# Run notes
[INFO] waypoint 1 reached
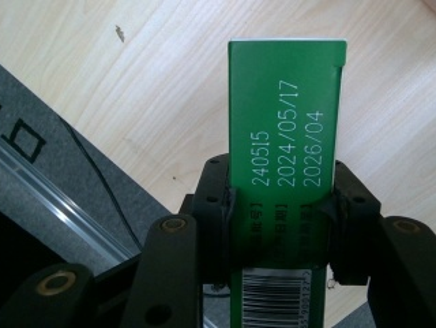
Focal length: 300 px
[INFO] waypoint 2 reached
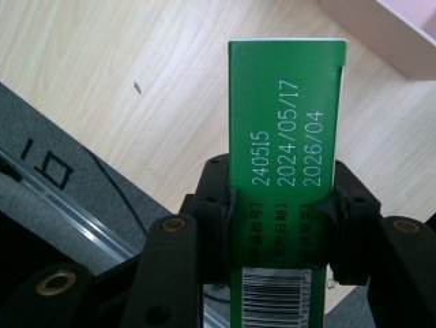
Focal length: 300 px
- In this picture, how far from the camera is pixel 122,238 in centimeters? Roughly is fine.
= 122
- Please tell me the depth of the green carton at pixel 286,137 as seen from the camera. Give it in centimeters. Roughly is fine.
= 8
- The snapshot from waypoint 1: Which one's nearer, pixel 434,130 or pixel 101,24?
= pixel 434,130
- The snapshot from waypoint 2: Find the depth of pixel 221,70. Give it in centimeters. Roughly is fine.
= 35
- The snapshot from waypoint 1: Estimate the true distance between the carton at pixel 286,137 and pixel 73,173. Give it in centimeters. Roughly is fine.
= 116
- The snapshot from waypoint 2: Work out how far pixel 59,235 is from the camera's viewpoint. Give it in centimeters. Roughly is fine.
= 128
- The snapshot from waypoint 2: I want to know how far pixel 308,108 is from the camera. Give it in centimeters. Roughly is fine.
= 8
